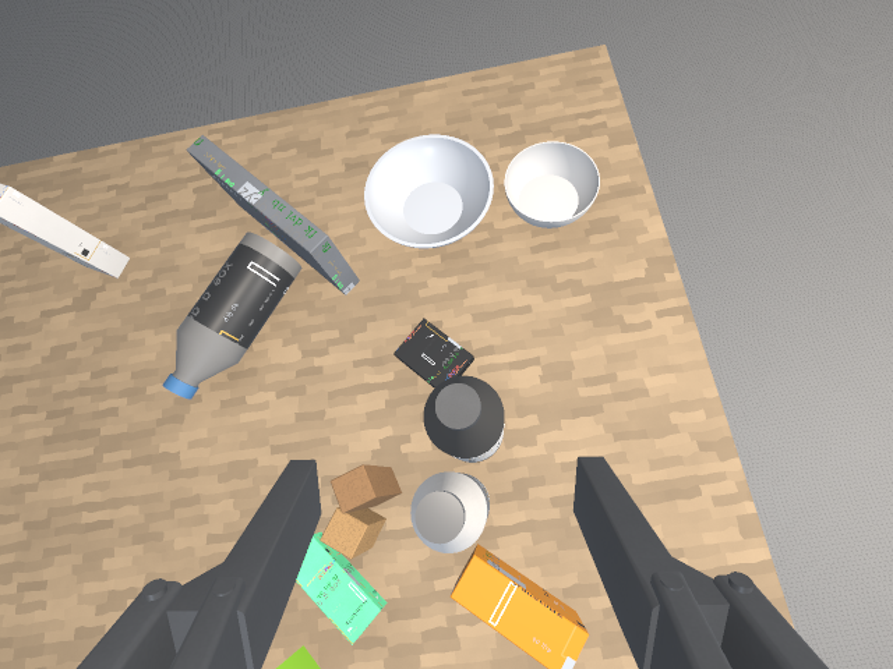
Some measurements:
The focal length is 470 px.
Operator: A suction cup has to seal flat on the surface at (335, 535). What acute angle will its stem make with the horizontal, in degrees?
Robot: 90
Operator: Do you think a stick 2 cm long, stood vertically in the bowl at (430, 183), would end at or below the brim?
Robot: Yep.
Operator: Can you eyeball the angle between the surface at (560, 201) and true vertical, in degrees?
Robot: 90
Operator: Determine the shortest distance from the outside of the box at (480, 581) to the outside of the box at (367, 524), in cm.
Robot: 8
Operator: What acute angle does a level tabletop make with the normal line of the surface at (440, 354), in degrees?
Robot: 90
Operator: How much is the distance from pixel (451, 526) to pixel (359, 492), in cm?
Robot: 10
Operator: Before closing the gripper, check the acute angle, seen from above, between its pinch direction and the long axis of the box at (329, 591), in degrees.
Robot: 42
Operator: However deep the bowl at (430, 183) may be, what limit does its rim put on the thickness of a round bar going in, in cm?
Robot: 13
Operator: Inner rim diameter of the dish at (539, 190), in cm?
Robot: 10
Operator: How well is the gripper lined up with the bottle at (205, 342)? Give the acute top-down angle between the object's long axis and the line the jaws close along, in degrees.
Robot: 60
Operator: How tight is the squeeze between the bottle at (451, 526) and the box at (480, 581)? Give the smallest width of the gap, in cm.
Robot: 1
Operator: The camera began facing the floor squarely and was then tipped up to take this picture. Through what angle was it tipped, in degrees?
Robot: 18
